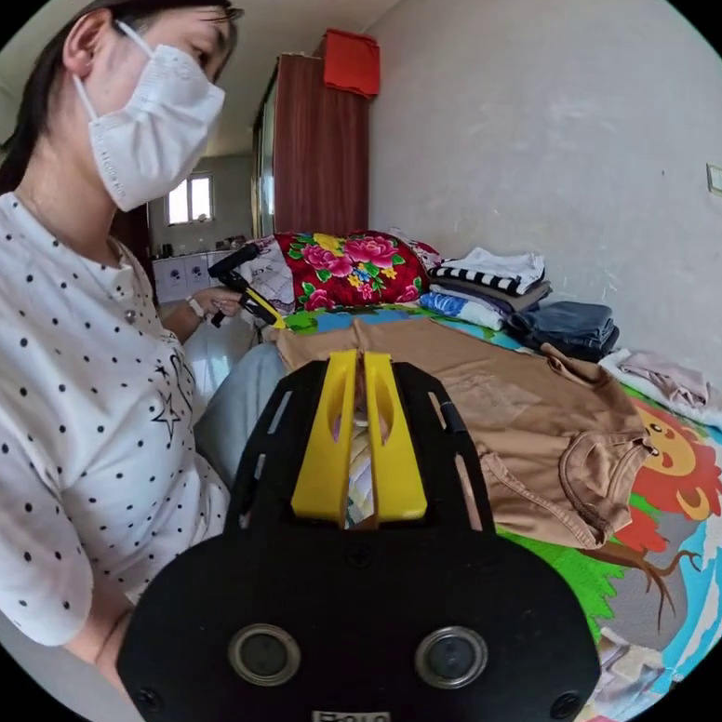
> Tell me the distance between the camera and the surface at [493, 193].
103.8 cm or so.
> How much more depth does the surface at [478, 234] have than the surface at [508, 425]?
79.3 cm.
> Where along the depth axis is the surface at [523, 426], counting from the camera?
Maybe 38.3 cm.
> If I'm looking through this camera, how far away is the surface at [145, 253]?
It's about 284.3 cm away.
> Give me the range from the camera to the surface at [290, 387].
9.3 cm, roughly.
